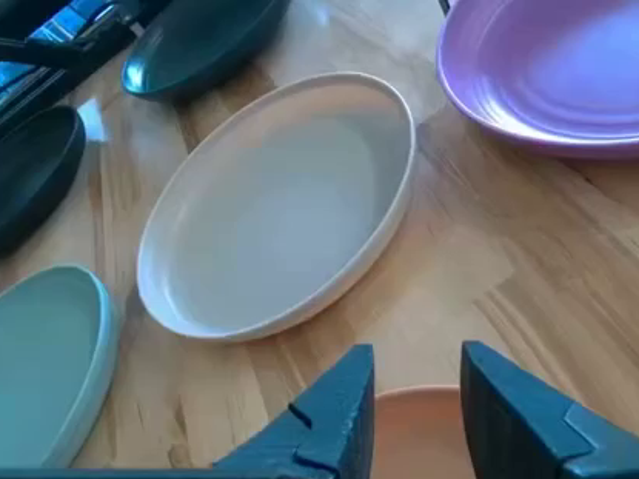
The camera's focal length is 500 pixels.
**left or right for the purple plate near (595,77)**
right

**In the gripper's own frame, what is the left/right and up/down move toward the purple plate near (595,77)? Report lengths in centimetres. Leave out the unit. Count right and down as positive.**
[9.7, -6.2]

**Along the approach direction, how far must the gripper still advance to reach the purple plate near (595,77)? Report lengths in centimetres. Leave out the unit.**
16.1

